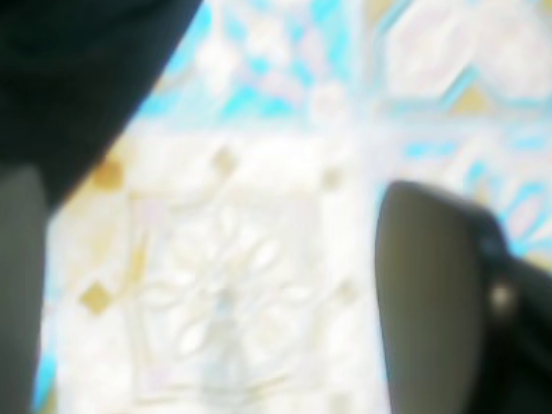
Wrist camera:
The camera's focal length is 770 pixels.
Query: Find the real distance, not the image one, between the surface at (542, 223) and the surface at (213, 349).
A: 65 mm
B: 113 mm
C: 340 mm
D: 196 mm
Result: B
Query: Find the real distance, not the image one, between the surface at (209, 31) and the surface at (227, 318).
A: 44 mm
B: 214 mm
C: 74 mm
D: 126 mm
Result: C
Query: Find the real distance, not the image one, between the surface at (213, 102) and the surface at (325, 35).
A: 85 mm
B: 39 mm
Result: B
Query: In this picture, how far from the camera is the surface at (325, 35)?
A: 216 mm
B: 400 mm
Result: A
